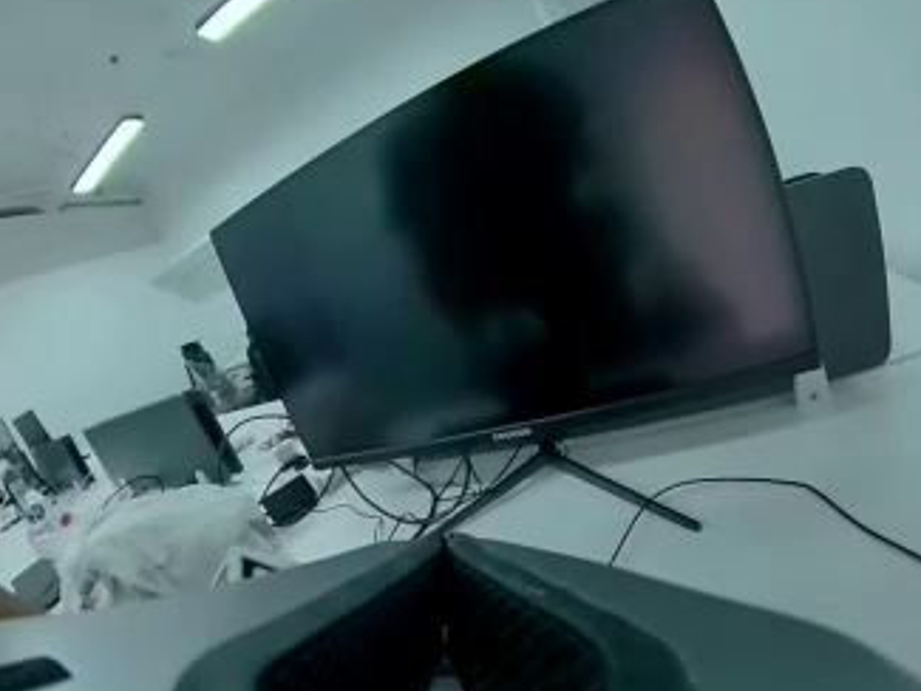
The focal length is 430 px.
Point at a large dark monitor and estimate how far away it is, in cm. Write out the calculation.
Pixel: (522, 233)
Edge pixels: (445, 79), (591, 430)
Span in the image = sqrt((591 - 445)**2 + (430 - 79)**2) = 380 px
Physical span ~ 37.4 cm
Distance = focal length * physical span / span in the image = 430 * 37.4 / 380 = 42.3 cm
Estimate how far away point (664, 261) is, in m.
0.353
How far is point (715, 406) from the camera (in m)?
0.501
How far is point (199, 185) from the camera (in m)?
3.742
